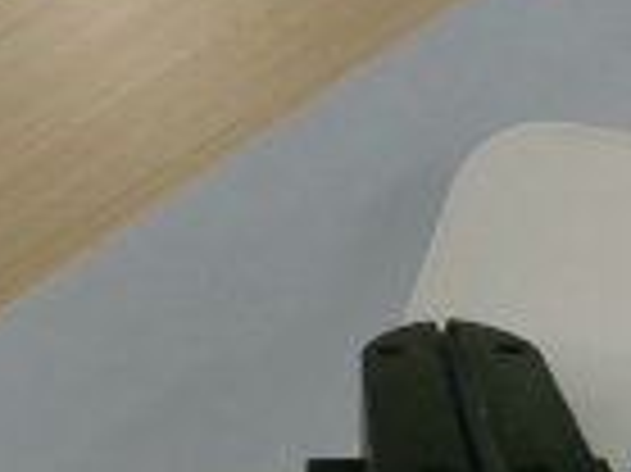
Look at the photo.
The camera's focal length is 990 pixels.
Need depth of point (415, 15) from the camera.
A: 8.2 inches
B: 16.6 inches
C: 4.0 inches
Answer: A
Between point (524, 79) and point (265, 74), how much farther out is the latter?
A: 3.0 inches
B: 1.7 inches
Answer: B
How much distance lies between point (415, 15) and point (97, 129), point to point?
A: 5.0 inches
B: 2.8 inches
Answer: B
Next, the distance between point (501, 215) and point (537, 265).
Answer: 0.3 inches
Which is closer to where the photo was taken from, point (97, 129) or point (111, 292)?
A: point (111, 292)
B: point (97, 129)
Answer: A
